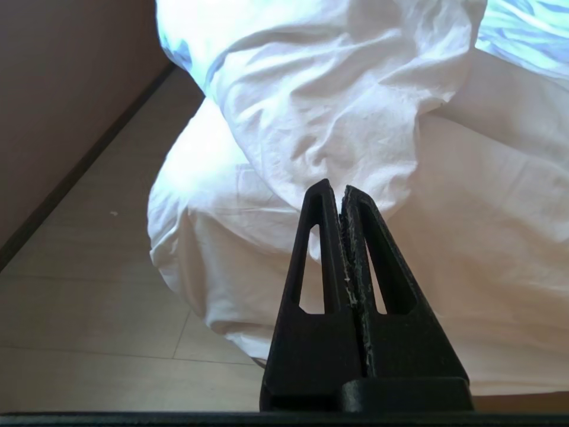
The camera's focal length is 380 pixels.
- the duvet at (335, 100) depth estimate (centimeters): 33.8
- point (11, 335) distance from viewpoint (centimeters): 95.4
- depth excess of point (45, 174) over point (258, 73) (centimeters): 87.9
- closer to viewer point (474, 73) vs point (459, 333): point (474, 73)
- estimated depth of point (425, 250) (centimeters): 35.1
